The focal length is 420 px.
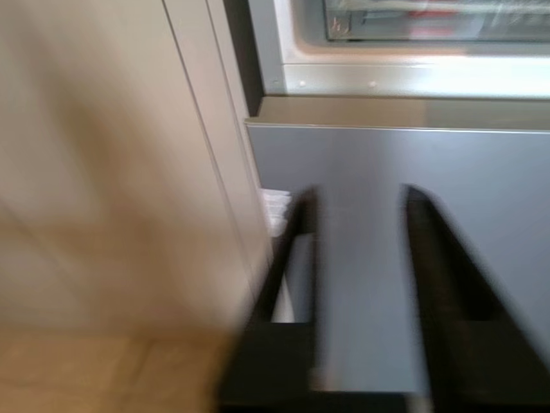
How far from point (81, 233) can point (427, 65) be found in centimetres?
73.0

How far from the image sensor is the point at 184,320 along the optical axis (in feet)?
3.472

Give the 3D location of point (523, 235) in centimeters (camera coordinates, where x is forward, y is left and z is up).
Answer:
(50.0, -32.5, -3.8)

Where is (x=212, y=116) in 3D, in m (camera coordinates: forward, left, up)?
(0.594, 0.084, 0.126)

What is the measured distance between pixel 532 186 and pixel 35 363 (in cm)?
133.5

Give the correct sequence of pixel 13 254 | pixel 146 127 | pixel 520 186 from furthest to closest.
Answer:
1. pixel 13 254
2. pixel 146 127
3. pixel 520 186

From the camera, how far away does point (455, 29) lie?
452 mm

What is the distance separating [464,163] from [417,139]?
0.211ft

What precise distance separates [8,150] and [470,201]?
73.1 centimetres

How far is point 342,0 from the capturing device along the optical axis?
48.5 centimetres

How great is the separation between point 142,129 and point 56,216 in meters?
0.332

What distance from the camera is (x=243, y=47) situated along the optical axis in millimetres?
527

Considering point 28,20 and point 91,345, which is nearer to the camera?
point 28,20

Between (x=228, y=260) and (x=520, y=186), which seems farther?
(x=228, y=260)

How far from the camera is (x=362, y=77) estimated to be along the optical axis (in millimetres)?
481

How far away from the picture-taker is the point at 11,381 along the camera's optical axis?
47.73 inches

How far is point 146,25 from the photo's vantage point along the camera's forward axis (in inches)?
20.40

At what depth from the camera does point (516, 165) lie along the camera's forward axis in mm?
435

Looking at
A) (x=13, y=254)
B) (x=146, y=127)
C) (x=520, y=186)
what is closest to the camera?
(x=520, y=186)

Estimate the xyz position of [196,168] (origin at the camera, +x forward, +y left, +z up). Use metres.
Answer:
(0.671, 0.120, 0.060)

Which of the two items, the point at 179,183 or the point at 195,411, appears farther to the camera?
the point at 195,411

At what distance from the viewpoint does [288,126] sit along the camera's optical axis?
471mm

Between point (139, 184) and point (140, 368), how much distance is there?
0.652 metres
